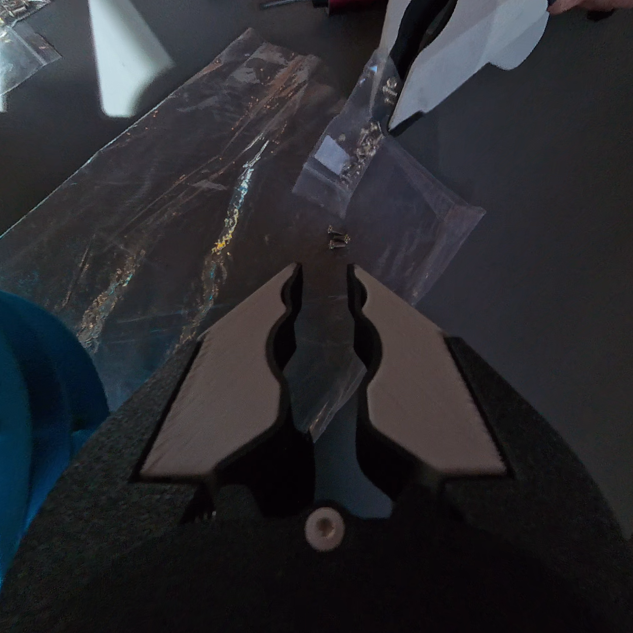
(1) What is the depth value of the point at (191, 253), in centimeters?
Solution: 16.8 cm
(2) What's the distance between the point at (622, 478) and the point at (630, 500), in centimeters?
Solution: 0.8 cm
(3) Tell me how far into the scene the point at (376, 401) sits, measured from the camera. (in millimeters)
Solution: 77 mm
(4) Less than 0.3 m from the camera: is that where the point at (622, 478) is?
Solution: yes
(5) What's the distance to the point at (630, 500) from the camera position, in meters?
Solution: 0.136 m
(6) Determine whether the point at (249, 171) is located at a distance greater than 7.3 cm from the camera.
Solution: yes
